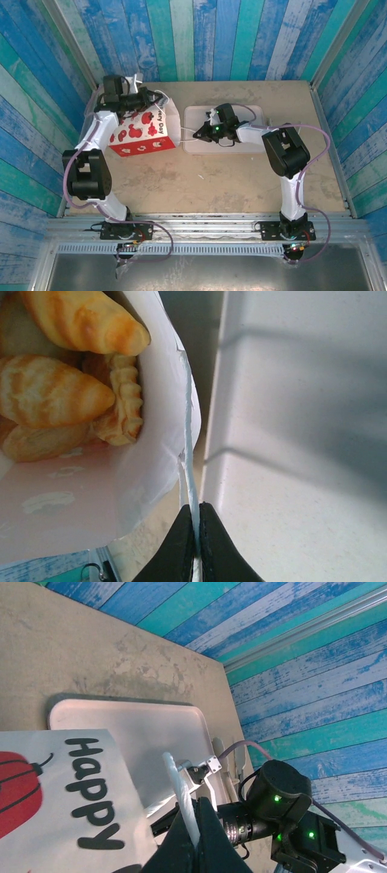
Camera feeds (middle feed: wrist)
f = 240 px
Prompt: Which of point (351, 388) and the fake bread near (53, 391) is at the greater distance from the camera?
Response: The fake bread near (53, 391) is farther.

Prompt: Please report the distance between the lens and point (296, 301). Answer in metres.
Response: Somewhere near 0.103 metres.

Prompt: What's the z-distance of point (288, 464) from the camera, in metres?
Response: It's 0.114 metres away.

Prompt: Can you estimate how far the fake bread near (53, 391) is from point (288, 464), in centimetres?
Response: ~17.7 centimetres

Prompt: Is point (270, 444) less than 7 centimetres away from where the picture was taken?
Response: no

